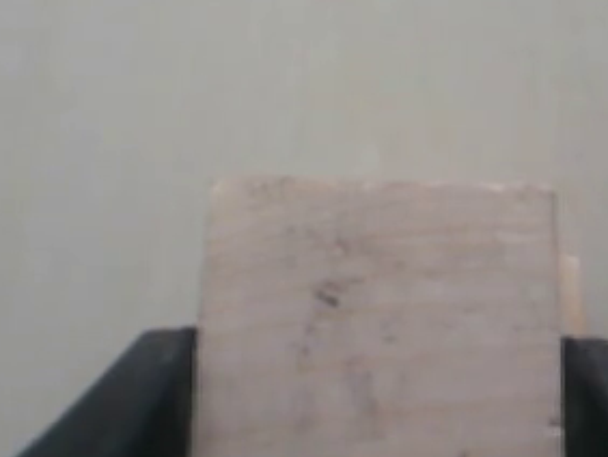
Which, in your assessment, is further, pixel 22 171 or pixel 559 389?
pixel 22 171

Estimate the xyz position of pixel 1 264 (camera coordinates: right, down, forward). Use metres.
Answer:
(-0.104, 0.012, 0.380)

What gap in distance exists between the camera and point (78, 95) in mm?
389

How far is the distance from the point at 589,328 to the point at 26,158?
0.671 ft

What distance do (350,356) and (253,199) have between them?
26 millimetres

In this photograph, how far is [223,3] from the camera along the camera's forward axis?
1.276 ft

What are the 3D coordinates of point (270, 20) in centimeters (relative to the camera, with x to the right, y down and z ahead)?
(-1.2, -7.6, 38.4)

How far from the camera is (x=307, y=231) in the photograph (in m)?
0.125

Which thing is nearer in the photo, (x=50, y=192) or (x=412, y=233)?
(x=412, y=233)

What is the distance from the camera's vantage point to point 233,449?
117 mm

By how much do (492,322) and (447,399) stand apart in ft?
0.053

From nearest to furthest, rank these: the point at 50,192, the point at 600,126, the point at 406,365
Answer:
the point at 406,365 < the point at 600,126 < the point at 50,192

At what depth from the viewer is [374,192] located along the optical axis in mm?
124

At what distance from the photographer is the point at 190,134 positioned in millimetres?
379

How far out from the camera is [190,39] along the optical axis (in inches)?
15.26

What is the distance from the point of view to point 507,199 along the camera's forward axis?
0.117m

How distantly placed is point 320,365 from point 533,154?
254 mm

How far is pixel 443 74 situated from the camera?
1.211 feet

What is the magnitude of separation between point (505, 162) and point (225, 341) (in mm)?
251

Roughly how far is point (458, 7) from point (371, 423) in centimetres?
29.7

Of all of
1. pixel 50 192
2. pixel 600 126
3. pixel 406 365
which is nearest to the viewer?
pixel 406 365

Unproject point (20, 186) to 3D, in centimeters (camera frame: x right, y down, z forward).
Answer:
(-10.0, -1.5, 38.5)

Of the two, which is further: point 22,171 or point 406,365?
point 22,171
